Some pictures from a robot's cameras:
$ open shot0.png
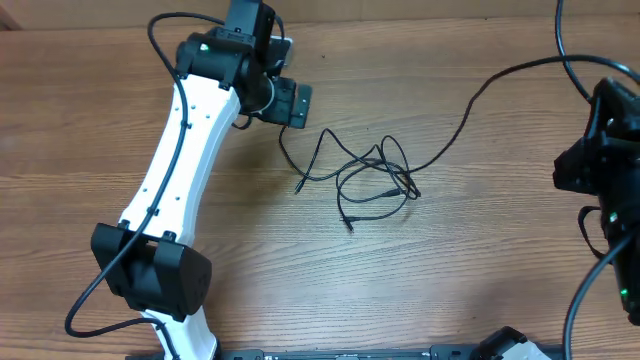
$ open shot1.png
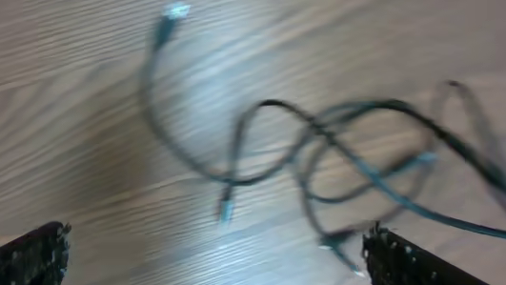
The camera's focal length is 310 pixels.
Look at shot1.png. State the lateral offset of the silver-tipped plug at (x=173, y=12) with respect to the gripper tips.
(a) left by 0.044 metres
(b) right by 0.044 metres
(a) left by 0.044 metres
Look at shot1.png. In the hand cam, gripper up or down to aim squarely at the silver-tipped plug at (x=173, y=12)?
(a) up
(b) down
(a) up
